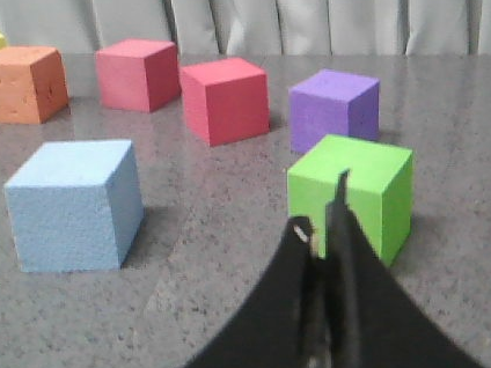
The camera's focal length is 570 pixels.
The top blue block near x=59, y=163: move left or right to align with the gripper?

right

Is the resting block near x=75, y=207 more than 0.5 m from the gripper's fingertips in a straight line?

no

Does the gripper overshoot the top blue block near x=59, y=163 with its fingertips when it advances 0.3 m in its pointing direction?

yes

